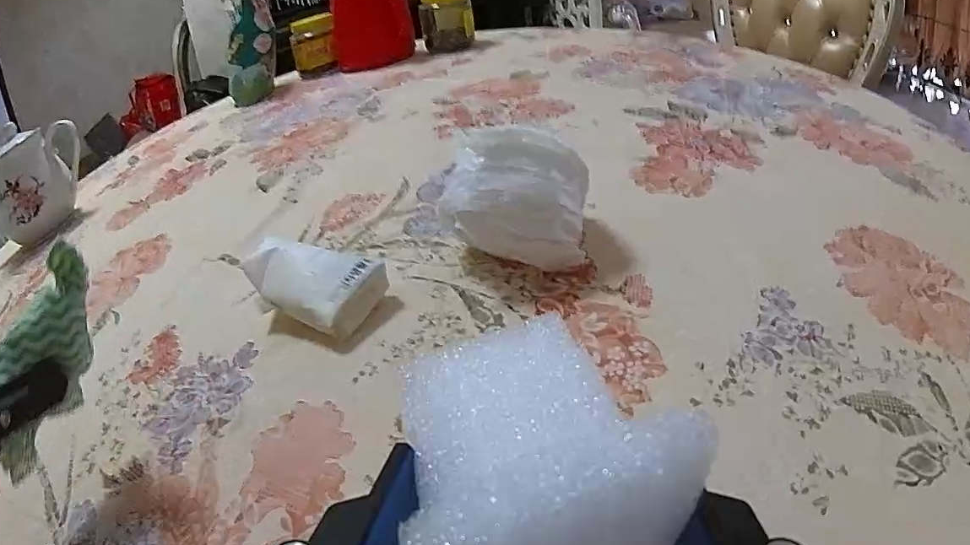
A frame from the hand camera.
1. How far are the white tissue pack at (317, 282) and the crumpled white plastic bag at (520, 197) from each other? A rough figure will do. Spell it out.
four inches
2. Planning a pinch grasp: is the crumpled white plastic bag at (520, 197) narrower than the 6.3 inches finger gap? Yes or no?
yes
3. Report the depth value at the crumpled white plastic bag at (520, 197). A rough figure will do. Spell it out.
nine inches
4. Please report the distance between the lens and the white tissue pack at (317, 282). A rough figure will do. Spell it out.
nine inches
